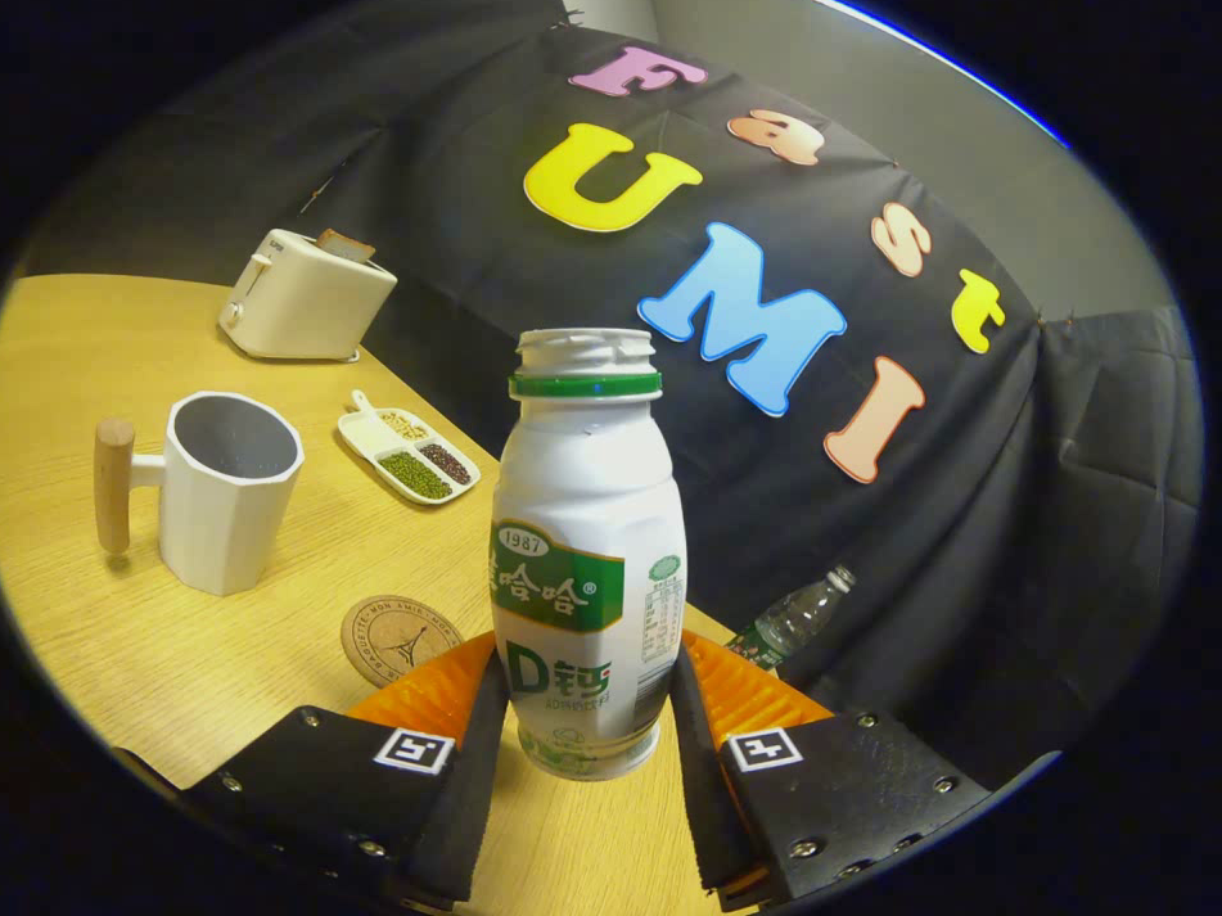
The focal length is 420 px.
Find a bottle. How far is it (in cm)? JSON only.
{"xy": [587, 547], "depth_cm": 9.1}
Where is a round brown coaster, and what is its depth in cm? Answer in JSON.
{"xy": [398, 635], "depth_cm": 27.3}
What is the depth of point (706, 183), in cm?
70.4
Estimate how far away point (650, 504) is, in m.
0.097
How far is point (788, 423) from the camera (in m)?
0.800
